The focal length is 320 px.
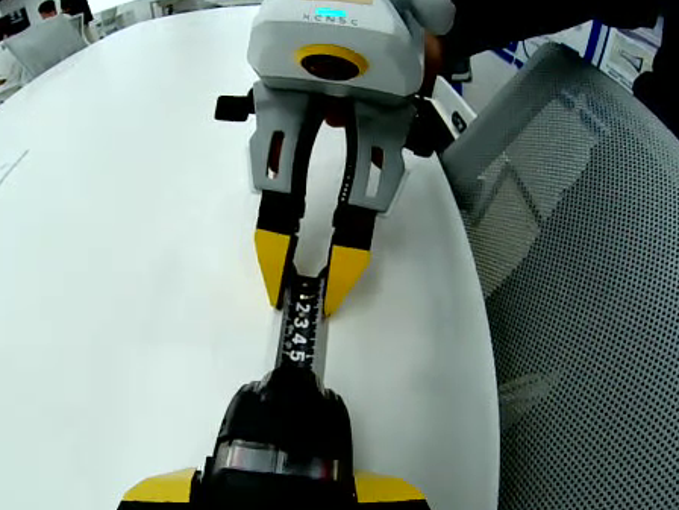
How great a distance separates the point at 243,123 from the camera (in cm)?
33.3

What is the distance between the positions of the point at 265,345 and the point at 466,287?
14.8cm

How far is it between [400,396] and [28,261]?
32.0cm

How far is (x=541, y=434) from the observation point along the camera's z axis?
0.509 ft

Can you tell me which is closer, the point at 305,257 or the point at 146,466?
the point at 146,466

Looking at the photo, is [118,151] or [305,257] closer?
[305,257]

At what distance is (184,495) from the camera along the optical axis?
0.216ft

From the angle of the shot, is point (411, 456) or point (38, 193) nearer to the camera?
point (411, 456)

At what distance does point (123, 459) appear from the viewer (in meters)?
0.12

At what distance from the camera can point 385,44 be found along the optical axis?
0.10 metres

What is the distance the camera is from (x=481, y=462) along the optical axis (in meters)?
0.15

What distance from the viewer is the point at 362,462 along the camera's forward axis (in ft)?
0.47

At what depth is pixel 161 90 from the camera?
404 mm

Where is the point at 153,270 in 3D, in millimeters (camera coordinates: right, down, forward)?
(-128, 7, 197)

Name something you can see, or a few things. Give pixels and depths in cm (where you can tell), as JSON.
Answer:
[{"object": "grey mesh chair", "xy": [610, 327]}, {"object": "case", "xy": [278, 480], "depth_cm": 6.6}, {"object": "blade", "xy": [299, 330], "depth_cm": 18.2}]

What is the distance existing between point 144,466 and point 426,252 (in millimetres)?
235

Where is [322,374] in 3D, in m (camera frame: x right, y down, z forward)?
(-0.009, 0.066, 0.170)

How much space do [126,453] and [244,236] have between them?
0.17 metres
